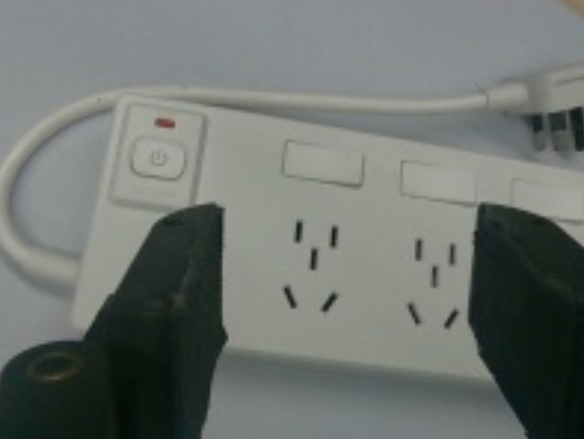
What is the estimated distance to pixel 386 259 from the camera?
0.746 ft

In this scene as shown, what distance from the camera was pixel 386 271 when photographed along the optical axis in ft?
0.74

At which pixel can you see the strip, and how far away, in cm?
(247,179), 22.7 cm

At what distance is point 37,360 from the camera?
0.231 feet

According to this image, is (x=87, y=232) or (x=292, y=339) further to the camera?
(x=87, y=232)

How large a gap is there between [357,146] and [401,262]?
4.6 cm

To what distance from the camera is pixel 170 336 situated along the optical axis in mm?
72

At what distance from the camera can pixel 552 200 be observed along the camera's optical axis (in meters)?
0.24

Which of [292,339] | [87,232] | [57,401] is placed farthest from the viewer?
[87,232]

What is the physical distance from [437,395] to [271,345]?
0.07 m

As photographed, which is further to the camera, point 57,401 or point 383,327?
point 383,327

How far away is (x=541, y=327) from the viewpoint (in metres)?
0.08

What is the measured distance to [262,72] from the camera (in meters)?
0.27

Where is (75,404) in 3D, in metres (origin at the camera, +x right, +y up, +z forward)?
(-0.021, -0.018, 0.063)

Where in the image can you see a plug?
[558,108]

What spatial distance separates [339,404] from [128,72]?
15.2cm

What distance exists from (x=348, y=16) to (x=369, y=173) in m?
0.09

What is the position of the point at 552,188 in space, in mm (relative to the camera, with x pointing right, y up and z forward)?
(99, 12, 245)

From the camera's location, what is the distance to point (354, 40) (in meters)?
0.28
